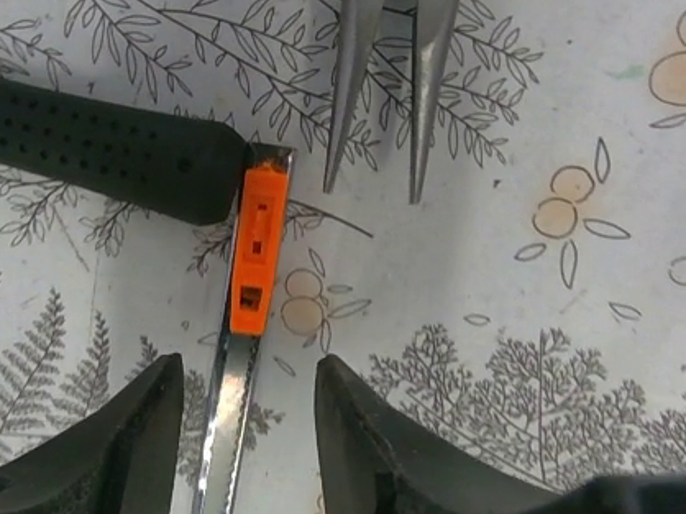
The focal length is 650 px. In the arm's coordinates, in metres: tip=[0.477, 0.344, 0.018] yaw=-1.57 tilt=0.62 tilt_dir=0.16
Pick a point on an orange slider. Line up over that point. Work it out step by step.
Orange slider: at (255, 255)
Spot straight below the gripper: (251, 354)
Error right in the image ≈ 0.002 m
Error up in the image ≈ 0.026 m
Image right, in the arm's axes = (cos(yaw), sin(yaw)) = (cos(-1.57), sin(-1.57)) = (0.001, -1.000)
Image up, in the arm's axes = (-sin(yaw), cos(yaw)) = (1.000, 0.001)
Move = error right × image right + error up × image up = 0.002 × (0.001, -1.000) + 0.026 × (1.000, 0.001) = (0.026, -0.002) m
Target = tip + move = (0.477, 0.344) + (0.026, -0.002) = (0.503, 0.342) m
Distance to move = √(0.026² + (-0.002)²) = 0.026 m
Lined up before moving (within 0.02 m)? 0.026 ≥ 0.02, so no
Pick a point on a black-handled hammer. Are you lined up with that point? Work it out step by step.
Black-handled hammer: at (0, 130)
Spot straight below the gripper: (251, 354)
Error right in the image ≈ -0.051 m
Error up in the image ≈ 0.054 m
Image right, in the arm's axes = (cos(yaw), sin(yaw)) = (cos(-1.57), sin(-1.57)) = (0.001, -1.000)
Image up, in the arm's axes = (-sin(yaw), cos(yaw)) = (1.000, 0.001)
Move = error right × image right + error up × image up = -0.051 × (0.001, -1.000) + 0.054 × (1.000, 0.001) = (0.054, 0.051) m
Target = tip + move = (0.477, 0.344) + (0.054, 0.051) = (0.531, 0.395) m
Distance to move = √(0.054² + 0.051²) = 0.074 m
Lined up (within 0.02 m)? 0.074 ≥ 0.02, so no
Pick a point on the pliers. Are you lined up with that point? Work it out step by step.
Pliers: at (434, 41)
Spot straight below the gripper: (251, 354)
Error right in the image ≈ 0.037 m
Error up in the image ≈ 0.070 m
Image right, in the arm's axes = (cos(yaw), sin(yaw)) = (cos(-1.57), sin(-1.57)) = (0.001, -1.000)
Image up, in the arm's axes = (-sin(yaw), cos(yaw)) = (1.000, 0.001)
Move = error right × image right + error up × image up = 0.037 × (0.001, -1.000) + 0.070 × (1.000, 0.001) = (0.070, -0.037) m
Target = tip + move = (0.477, 0.344) + (0.070, -0.037) = (0.547, 0.307) m
Distance to move = √(0.070² + (-0.037)²) = 0.079 m
Lined up (within 0.02 m)? 0.079 ≥ 0.02, so no
